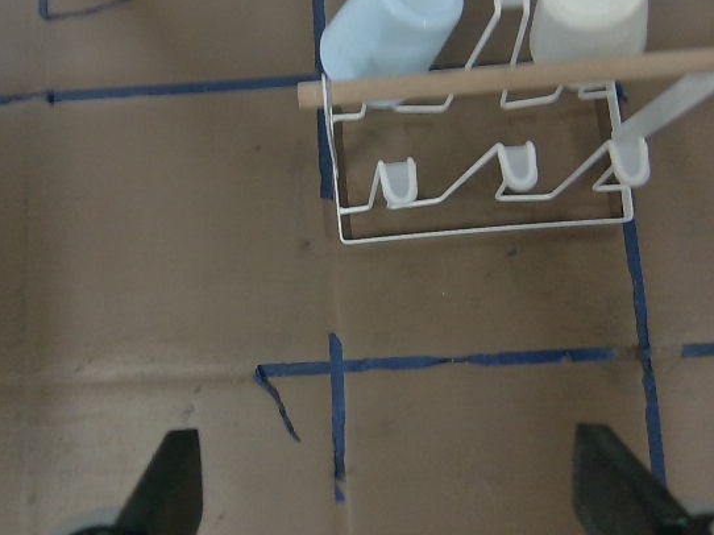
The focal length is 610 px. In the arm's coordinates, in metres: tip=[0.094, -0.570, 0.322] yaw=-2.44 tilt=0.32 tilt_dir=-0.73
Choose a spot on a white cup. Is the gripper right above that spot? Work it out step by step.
White cup: at (592, 11)
Spot straight below the gripper: (377, 379)
Offset right in the image ≈ 0.131 m
Offset up in the image ≈ 0.213 m
Image right, in the arm's axes = (cos(yaw), sin(yaw)) = (cos(-2.44), sin(-2.44)) = (-0.764, -0.645)
Image up, in the arm's axes = (-sin(yaw), cos(yaw)) = (0.645, -0.764)
Move = offset right × image right + offset up × image up = 0.131 × (-0.764, -0.645) + 0.213 × (0.645, -0.764) = (0.037, -0.247) m
New position = tip + move = (0.094, -0.570) + (0.037, -0.247) = (0.131, -0.817) m
Length of the move = √(0.037² + (-0.247)²) = 0.250 m
Lined up (within 0.02 m)? 0.250 ≥ 0.02, so no
